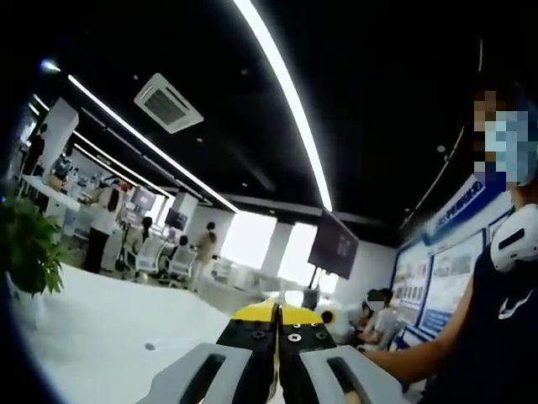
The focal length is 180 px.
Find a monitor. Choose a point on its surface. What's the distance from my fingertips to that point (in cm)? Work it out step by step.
Where the fingertips would meet: pixel (274, 288), depth ≈ 12.4 cm
Monitor: pixel (333, 252), depth ≈ 113.6 cm
Forward = object depth − fingertip depth = 113.6 − 12.4 = 101.2 cm
Right of the fingertips ≈ 37.1 cm
Down from the fingertips ≈ 16.5 cm
Total distance = √(forward² + right² + down²) = √(101.2² + 37.1² + 16.5²) = 109.0 cm
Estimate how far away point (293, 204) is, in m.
4.53
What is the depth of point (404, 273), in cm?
283.2
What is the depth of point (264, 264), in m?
5.00
